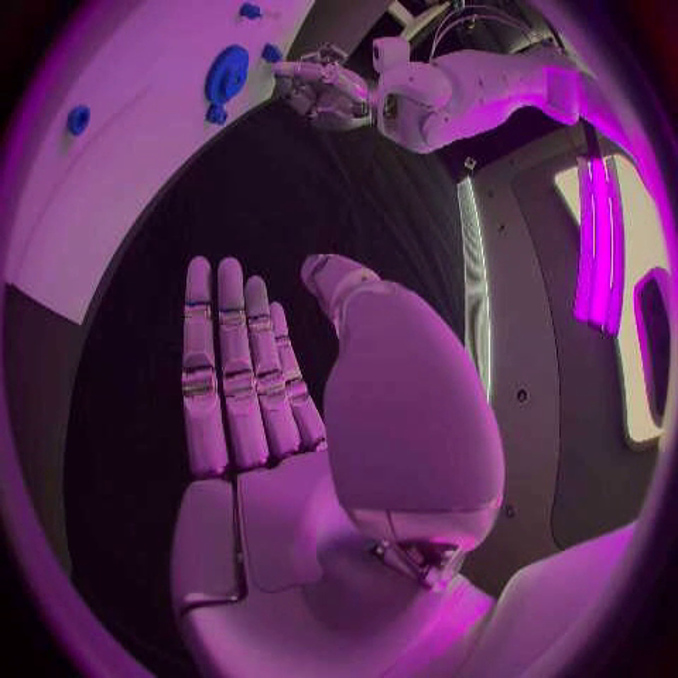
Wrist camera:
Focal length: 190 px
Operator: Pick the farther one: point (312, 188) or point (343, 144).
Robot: point (343, 144)
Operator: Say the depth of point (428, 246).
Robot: 107.0 cm
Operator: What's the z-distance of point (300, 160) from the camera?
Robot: 64.3 cm
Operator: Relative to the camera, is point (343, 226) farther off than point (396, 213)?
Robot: no
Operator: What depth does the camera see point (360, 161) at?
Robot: 84.2 cm
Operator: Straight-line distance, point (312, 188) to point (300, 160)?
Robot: 12.5 cm
